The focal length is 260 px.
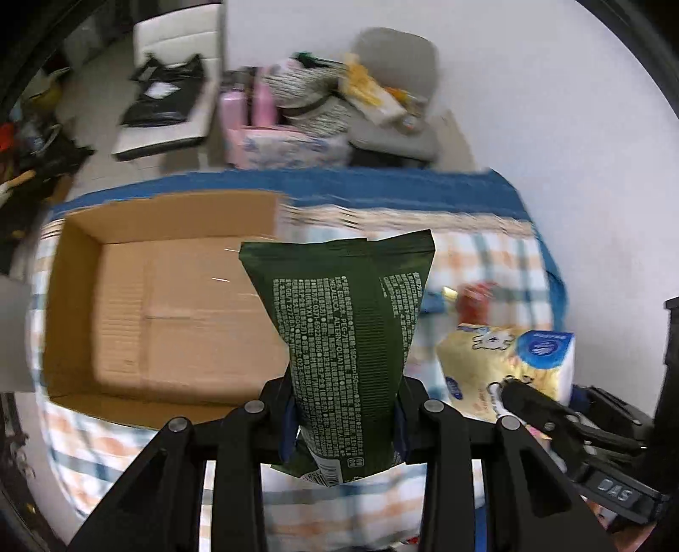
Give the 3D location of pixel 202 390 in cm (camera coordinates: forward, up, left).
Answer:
(28.7, -13.5, 18.3)

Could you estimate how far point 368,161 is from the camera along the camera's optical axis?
1018mm

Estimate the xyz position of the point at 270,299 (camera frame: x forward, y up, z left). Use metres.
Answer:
(0.090, -0.004, 0.025)

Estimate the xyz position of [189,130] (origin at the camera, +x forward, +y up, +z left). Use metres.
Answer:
(0.707, 0.577, 0.559)

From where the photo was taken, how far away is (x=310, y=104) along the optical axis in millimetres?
778

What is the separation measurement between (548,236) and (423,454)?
2.385ft

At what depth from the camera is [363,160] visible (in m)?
1.009

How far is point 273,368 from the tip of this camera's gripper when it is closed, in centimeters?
22.1

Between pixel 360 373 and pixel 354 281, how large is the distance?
0.107 feet

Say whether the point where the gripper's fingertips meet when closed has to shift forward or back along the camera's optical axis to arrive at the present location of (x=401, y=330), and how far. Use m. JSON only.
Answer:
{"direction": "back", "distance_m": 0.042}

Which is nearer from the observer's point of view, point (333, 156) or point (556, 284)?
point (556, 284)

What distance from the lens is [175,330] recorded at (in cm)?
29.9

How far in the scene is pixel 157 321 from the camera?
295 millimetres

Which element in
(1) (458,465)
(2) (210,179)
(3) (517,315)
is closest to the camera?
(1) (458,465)

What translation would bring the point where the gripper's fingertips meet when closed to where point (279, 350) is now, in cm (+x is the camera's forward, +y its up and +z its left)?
(19.7, -4.8, 8.2)

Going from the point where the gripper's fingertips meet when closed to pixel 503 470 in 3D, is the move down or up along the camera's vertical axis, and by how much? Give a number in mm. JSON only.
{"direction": "down", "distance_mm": 17}

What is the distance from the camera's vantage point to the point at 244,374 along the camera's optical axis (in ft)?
1.013

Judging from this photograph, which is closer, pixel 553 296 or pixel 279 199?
pixel 279 199

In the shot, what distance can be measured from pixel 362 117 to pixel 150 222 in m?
0.926

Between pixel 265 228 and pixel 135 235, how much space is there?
20.7 centimetres

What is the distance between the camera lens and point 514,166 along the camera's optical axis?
23.99 inches

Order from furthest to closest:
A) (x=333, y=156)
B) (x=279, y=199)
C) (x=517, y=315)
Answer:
1. (x=333, y=156)
2. (x=517, y=315)
3. (x=279, y=199)

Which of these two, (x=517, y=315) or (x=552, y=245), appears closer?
(x=517, y=315)

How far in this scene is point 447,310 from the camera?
39.5 cm

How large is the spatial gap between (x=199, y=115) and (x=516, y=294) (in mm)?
1164

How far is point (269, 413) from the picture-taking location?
0.255ft

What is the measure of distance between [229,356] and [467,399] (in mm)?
283
